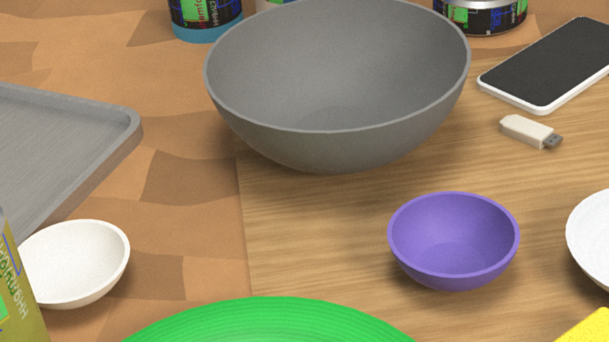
* **spatial distance the plug at column 529, row 131 to the spot at column 467, row 157:** 5.0cm
* **point-to-point distance the bowl at column 338, row 81–the spot at column 145, row 83:** 17.5cm
* **range to the phone at column 552, row 68:** 75.6cm
* **the spot at column 145, row 83 depth:** 81.0cm
